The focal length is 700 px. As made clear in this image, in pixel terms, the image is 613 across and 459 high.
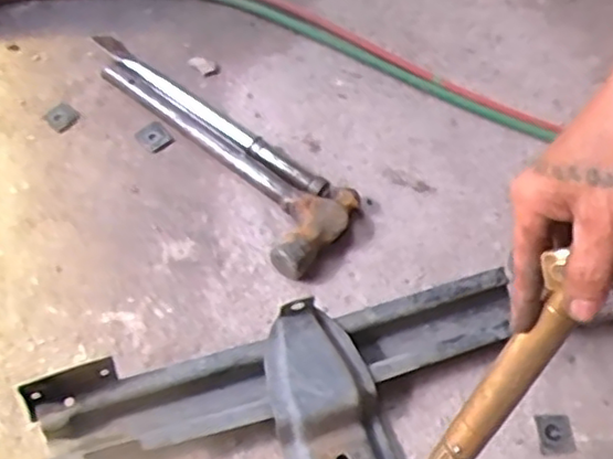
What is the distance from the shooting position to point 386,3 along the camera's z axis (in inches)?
37.35

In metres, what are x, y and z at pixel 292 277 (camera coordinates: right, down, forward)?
(-0.015, 0.049, 0.717)

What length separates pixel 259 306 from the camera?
70.8cm

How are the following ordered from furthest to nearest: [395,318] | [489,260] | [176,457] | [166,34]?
[166,34], [489,260], [395,318], [176,457]

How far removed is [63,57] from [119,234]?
283mm

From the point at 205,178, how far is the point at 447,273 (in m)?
0.286

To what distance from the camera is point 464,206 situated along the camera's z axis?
78.3cm

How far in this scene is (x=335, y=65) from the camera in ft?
2.876

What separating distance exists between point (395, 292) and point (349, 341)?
93 millimetres

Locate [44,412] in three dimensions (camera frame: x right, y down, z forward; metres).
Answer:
(-0.218, 0.152, 0.592)

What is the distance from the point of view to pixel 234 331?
27.22 inches

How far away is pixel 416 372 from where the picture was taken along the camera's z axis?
659 millimetres

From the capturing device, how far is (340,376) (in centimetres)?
63.4

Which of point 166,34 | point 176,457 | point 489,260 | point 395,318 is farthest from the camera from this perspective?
point 166,34

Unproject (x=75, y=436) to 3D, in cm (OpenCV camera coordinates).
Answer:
(-19.6, 17.6, 60.4)

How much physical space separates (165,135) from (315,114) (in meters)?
0.176

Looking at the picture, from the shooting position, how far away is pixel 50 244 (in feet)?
2.394

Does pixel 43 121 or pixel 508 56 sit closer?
pixel 43 121

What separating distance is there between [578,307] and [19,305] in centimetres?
53.9

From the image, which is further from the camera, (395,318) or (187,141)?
(187,141)

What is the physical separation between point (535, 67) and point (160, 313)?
565 millimetres

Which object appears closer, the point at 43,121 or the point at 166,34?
the point at 43,121

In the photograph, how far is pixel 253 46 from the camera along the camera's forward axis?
885mm
